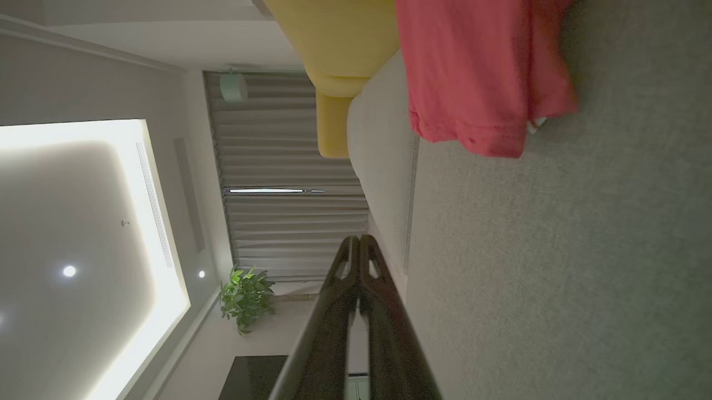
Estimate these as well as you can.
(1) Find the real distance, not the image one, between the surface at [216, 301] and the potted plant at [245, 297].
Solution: 79 cm
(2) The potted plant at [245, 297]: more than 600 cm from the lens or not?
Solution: Nope
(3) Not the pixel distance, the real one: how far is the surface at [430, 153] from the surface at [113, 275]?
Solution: 289 cm
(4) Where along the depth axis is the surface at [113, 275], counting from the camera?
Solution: 222 cm
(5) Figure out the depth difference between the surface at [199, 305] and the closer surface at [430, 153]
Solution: 340 cm
